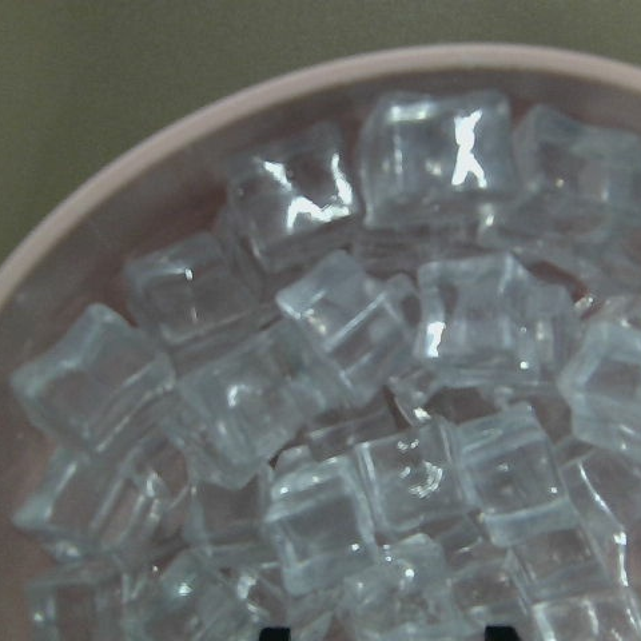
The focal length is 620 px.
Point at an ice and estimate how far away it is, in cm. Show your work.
Pixel: (80, 393)
Endpoints: (46, 432), (144, 335)
Size in the image = √((144 - 46)² + (432 - 335)²) = 138 px
Actual size ≈ 2.7 cm
Distance from the camera = focal length · actual size / size in the image = 620 · 2.7 / 138 = 12.1 cm
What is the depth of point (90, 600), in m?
0.14
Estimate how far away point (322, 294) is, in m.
0.13
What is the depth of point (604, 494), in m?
0.15
